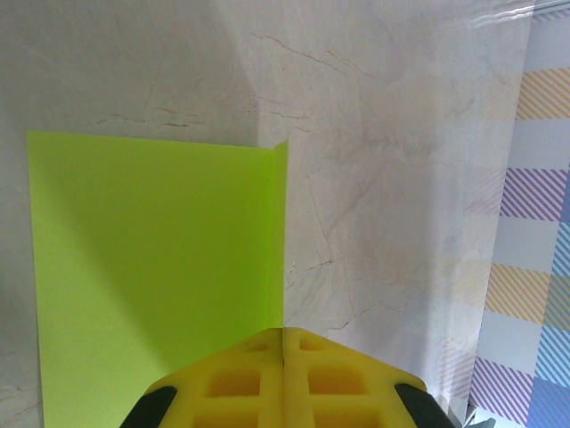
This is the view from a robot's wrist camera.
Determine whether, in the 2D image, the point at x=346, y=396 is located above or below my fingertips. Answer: below
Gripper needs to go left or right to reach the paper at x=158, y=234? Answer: left
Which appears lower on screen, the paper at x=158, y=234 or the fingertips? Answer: the fingertips
